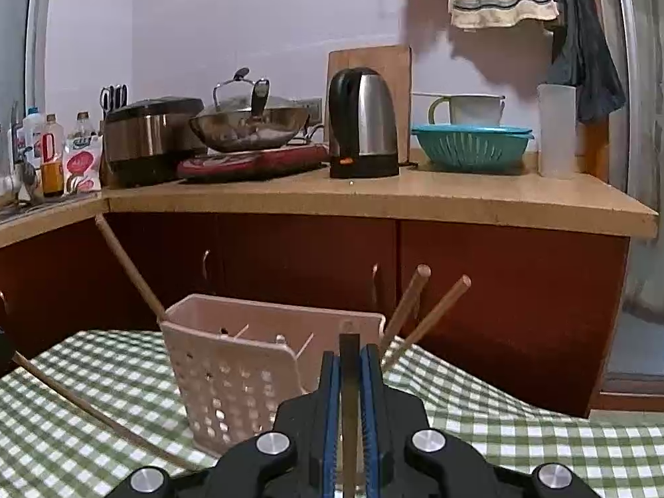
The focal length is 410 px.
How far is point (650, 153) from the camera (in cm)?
108.6
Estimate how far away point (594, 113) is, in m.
0.840
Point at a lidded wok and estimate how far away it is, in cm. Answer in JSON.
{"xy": [249, 122], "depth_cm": 88.4}
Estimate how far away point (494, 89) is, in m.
1.011
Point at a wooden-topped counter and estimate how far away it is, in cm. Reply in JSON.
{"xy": [411, 196], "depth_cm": 60.6}
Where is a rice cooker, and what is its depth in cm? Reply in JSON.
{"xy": [152, 140], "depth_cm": 96.5}
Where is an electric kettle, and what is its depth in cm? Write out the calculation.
Position in the image: (364, 122)
Edge pixels: (326, 124), (395, 121)
Span in pixels = √((395 − 326)² + (124 − 121)²) = 69 px
Actual span ≈ 14.2 cm
Depth = focal length × actual span ÷ span in pixels = 410 × 14.2 ÷ 69 = 84.4 cm
